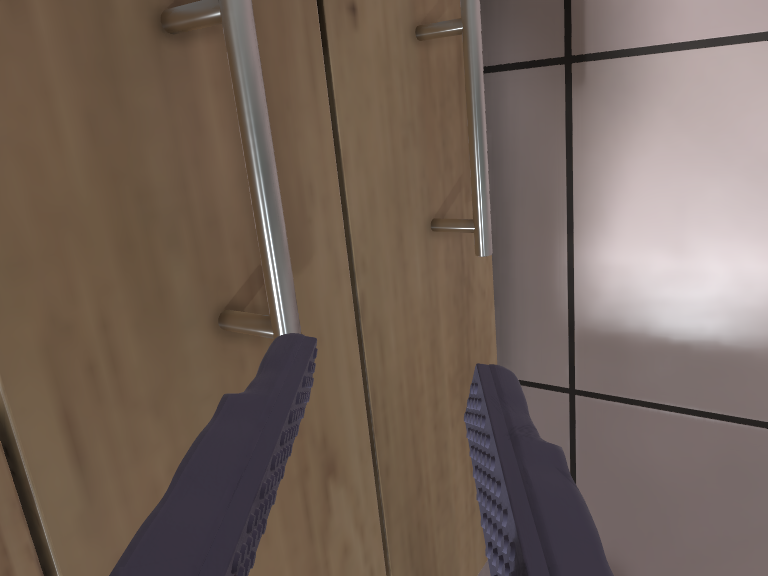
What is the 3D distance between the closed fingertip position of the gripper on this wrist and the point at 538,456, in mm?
54

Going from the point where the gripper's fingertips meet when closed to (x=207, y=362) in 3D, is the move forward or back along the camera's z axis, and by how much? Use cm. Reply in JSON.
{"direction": "forward", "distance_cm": 11.4}

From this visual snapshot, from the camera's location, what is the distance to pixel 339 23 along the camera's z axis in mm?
338

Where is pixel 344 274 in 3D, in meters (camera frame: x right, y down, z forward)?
(-0.023, -0.008, 0.360)

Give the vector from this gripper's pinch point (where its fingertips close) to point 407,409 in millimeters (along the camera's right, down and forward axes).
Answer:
(14, 61, 268)

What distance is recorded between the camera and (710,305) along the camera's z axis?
20.75 inches

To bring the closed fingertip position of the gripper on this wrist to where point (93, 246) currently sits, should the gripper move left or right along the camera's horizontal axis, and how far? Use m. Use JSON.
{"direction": "left", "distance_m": 0.110}

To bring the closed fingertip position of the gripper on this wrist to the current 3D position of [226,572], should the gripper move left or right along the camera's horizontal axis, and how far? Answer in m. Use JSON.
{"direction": "left", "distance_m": 0.023}

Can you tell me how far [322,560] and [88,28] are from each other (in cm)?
29.9

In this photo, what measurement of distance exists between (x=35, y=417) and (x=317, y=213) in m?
0.170

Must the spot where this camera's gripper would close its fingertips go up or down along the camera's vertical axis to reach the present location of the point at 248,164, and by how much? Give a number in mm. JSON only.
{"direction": "up", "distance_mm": 72}

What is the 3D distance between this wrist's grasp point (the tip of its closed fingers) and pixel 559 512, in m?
0.069

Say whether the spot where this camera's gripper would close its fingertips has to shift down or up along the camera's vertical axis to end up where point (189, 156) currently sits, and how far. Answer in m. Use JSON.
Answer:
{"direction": "up", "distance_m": 0.080}

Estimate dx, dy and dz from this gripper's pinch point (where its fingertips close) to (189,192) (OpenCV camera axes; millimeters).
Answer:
(-85, -65, 98)

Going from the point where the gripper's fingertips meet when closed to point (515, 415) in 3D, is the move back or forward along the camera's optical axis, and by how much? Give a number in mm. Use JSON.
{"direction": "back", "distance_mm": 29}

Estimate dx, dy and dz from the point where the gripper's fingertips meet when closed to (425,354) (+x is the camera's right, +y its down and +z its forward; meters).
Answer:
(0.028, 0.024, 0.283)

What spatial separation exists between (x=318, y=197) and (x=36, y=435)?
6.98 inches

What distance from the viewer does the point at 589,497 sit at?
0.649 meters

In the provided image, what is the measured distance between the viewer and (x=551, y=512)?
4.11 inches

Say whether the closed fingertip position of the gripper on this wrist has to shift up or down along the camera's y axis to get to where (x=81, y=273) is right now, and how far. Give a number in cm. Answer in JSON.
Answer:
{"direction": "up", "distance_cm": 2.9}
